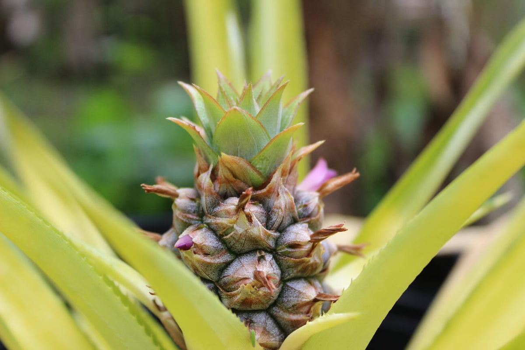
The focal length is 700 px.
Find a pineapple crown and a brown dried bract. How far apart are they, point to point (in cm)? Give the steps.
Pineapple crown: pixel (243, 126), depth ≈ 21.3 cm
Brown dried bract: pixel (337, 183), depth ≈ 23.5 cm
Difference in the image plane ≈ 3.5 cm
Depth difference = 23.5 - 21.3 = 2.2 cm
Total distance = sqrt(difference in the image plane^2 + depth difference^2) = sqrt(3.5^2 + 2.2^2) = 4.1 cm
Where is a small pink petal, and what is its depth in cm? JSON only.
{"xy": [317, 176], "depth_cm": 24.4}
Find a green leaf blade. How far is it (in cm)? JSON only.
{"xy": [239, 134], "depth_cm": 21.5}
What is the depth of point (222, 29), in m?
0.302
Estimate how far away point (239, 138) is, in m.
0.216
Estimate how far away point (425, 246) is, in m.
0.183
